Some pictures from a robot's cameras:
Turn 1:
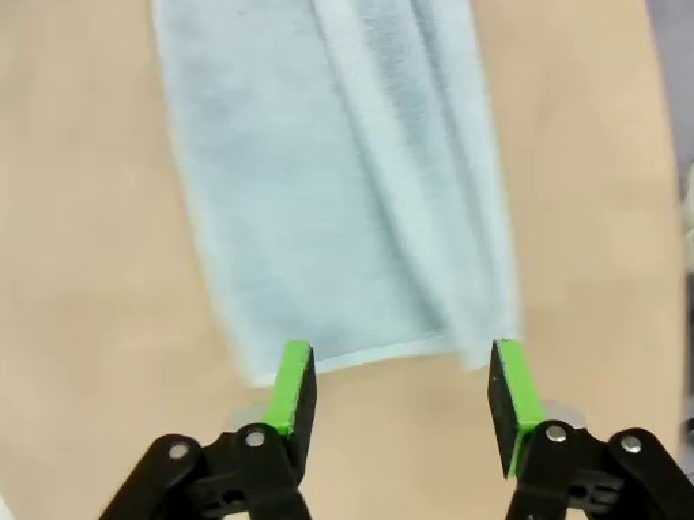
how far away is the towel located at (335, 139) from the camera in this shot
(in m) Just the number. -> 0.253
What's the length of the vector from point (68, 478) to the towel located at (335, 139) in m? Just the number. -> 0.345
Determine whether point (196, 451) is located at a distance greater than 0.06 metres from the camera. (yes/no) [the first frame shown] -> Yes.
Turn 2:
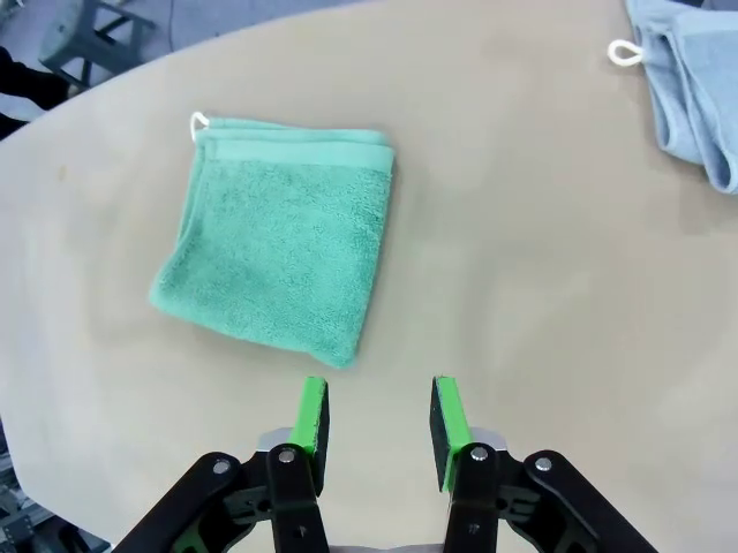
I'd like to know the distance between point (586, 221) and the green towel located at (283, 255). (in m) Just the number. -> 0.241
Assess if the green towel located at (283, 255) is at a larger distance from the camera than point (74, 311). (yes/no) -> No.
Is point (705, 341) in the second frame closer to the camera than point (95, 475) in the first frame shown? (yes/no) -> Yes.
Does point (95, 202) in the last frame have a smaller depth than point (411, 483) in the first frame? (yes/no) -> No.
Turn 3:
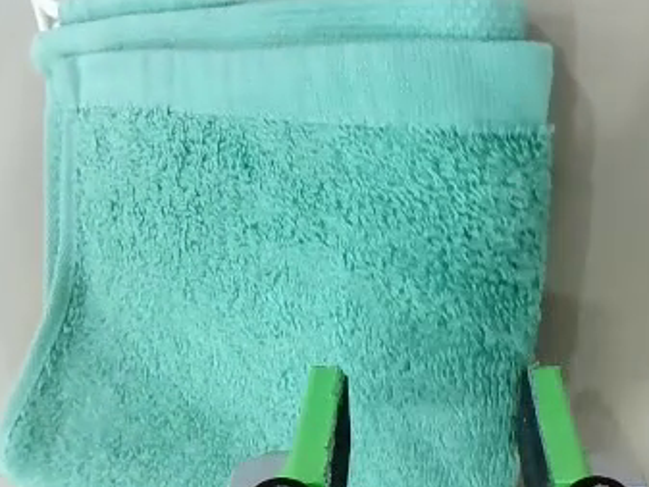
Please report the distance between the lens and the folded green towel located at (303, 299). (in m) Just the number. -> 0.169
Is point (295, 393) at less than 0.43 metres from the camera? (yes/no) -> Yes.
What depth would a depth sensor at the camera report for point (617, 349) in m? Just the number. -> 0.157
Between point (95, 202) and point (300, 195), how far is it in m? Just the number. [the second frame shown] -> 0.263
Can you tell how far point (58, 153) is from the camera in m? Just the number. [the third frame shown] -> 0.230
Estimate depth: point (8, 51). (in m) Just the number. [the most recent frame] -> 0.273
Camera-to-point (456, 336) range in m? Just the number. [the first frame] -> 0.271
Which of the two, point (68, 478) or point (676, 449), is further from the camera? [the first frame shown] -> point (68, 478)
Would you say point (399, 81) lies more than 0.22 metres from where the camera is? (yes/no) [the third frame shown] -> No.
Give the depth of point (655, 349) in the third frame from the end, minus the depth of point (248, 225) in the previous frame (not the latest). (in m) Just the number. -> -0.079
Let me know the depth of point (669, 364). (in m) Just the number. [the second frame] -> 0.270
